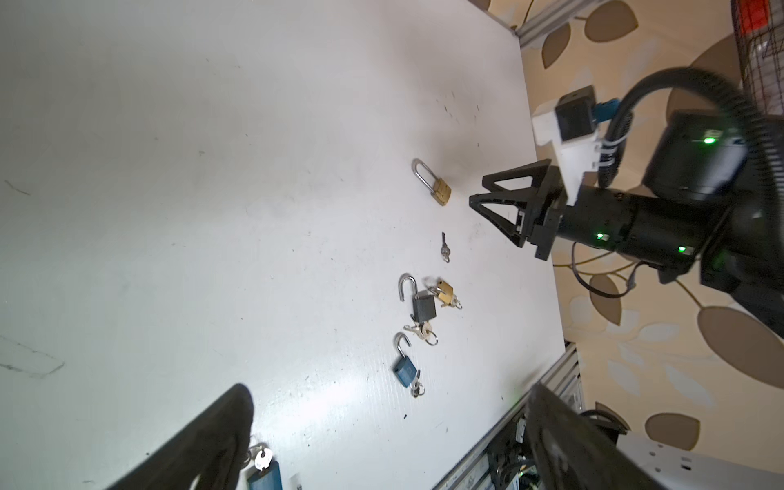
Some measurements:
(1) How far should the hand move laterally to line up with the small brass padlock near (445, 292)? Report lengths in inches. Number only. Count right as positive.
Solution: 3.2
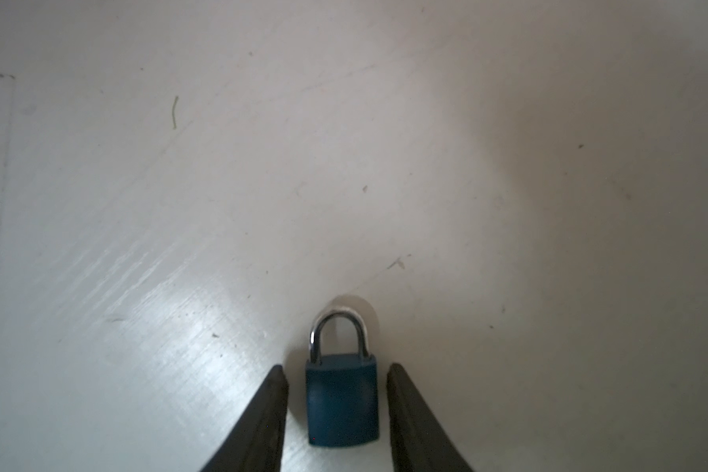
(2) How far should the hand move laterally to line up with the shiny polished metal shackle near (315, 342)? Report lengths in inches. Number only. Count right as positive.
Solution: -0.3
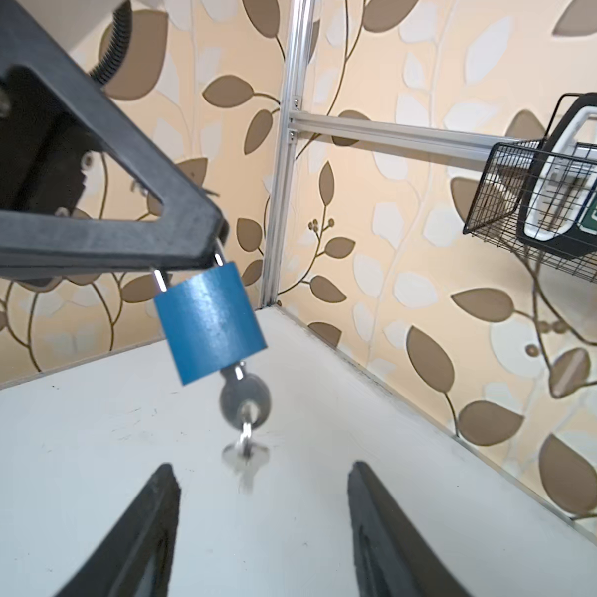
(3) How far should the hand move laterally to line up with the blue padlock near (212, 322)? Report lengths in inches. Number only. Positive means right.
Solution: -0.5
